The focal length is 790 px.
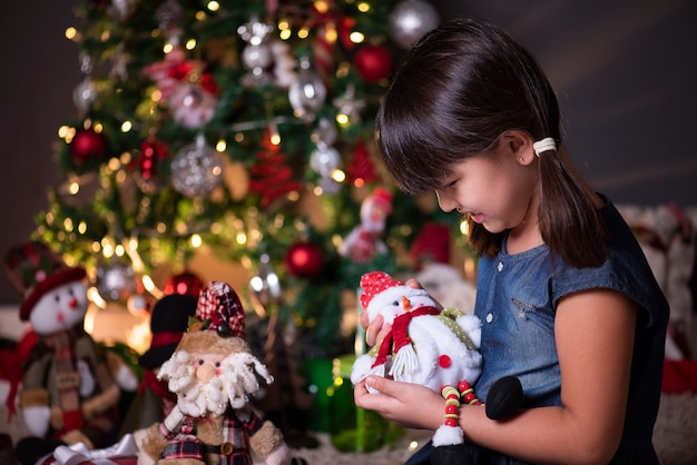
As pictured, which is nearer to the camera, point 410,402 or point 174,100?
point 410,402

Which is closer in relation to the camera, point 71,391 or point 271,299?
point 71,391

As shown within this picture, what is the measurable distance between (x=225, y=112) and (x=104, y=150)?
0.41m

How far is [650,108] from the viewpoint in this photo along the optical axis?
260 centimetres

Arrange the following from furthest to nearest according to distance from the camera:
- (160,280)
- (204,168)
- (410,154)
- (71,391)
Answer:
(160,280), (204,168), (71,391), (410,154)

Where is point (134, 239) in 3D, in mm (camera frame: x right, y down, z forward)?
(-707, 24, 2607)

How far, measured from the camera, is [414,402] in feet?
3.26

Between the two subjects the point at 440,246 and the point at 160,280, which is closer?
the point at 440,246

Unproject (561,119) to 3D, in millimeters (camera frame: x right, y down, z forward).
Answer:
(286, -152, 1061)

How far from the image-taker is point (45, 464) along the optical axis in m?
1.39

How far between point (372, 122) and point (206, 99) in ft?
1.64

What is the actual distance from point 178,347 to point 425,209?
1494 mm

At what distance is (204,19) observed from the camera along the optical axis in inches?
95.2

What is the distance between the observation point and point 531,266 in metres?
1.02

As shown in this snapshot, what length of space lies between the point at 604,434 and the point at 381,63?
1.58 metres

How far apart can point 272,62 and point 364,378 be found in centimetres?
148

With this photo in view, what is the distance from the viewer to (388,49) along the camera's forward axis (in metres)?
2.56

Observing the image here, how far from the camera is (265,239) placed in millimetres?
2475

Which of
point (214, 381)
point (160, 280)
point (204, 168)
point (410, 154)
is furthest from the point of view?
point (160, 280)

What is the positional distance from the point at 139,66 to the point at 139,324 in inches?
34.6

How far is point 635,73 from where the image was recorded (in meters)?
2.62

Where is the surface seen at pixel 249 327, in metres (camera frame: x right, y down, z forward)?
(-0.27, 0.26, 2.16)

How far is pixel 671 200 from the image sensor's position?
2604 millimetres
